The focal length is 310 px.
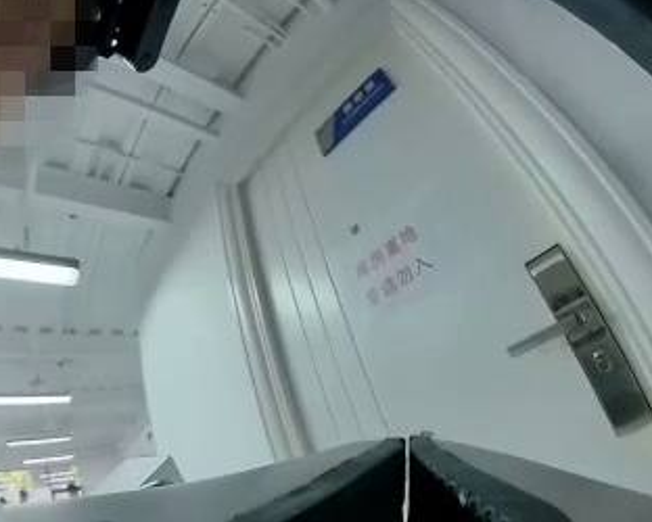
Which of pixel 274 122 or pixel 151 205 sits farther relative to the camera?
pixel 151 205

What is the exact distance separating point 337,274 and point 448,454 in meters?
0.741

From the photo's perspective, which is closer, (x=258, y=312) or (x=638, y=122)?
(x=638, y=122)

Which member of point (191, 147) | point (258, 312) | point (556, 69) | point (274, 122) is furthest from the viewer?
point (191, 147)

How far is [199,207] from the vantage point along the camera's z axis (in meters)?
1.569

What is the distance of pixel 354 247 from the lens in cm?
79.1

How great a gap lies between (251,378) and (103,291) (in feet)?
7.834

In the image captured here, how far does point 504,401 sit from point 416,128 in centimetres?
63.2

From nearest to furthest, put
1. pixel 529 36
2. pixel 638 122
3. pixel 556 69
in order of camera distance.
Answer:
pixel 638 122
pixel 556 69
pixel 529 36

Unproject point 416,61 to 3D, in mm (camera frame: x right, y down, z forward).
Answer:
(221, -539, 750)

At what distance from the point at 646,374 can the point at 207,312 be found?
1375mm

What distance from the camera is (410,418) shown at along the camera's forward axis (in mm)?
591

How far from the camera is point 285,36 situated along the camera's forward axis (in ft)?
4.290

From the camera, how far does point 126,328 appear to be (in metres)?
3.221

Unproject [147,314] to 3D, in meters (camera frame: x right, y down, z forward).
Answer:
(-1.208, 0.337, 2.043)

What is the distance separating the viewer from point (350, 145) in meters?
0.871

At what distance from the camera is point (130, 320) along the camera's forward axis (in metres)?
3.101

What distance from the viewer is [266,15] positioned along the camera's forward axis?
1.288 metres

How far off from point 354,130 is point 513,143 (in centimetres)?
47.6

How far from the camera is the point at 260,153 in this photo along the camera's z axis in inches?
47.59

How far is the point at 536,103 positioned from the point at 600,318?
392 millimetres

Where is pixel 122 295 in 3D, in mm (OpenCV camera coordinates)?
(-1858, 282, 2724)
